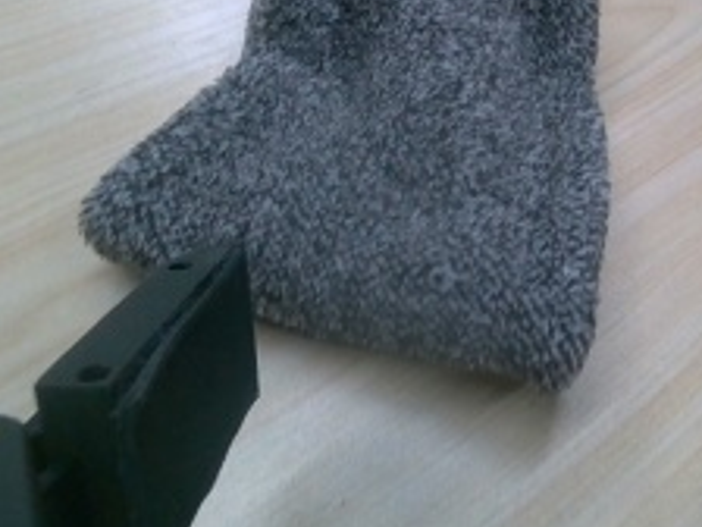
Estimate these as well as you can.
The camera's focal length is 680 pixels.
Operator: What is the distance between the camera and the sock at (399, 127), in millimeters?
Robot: Maybe 151 mm.
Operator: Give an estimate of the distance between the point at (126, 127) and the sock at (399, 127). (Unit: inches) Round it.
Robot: Approximately 3 in.
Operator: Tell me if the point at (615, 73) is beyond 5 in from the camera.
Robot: yes
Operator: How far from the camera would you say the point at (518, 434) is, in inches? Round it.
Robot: 6 in, roughly.
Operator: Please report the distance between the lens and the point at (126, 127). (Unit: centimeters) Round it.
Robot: The point at (126, 127) sits about 19 cm away.
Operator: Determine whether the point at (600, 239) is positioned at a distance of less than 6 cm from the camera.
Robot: no
